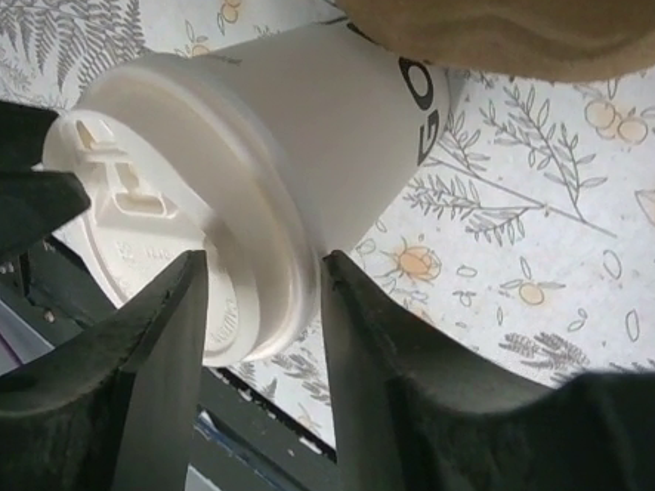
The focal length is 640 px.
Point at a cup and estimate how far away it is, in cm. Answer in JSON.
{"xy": [244, 151], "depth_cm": 13.6}
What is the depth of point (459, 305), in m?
0.27
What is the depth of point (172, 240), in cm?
15.7
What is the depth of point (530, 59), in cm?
15.6
